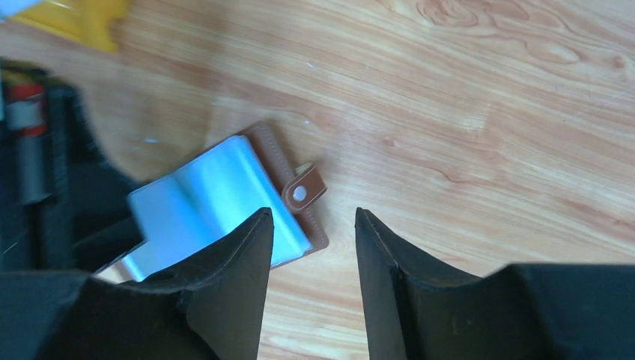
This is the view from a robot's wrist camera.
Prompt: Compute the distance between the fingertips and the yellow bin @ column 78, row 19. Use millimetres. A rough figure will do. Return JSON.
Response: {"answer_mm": 166}

